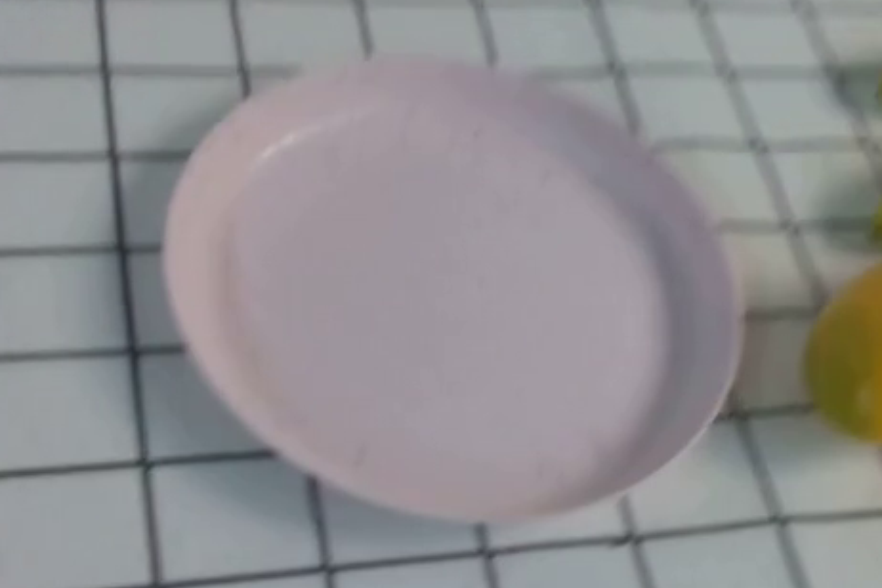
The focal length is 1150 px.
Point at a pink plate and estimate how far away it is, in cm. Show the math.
Position in the image: (447, 296)
Opposite edges: (167, 232), (739, 351)
Apparent size = sqrt((739 - 167)**2 + (351 - 232)**2) = 584 px
Actual size ~ 18.6 cm
Depth = focal length * actual size / apparent size = 1150 * 18.6 / 584 = 36.6 cm
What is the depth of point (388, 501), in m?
0.33
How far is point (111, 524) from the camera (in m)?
0.33
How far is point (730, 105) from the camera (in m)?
0.45
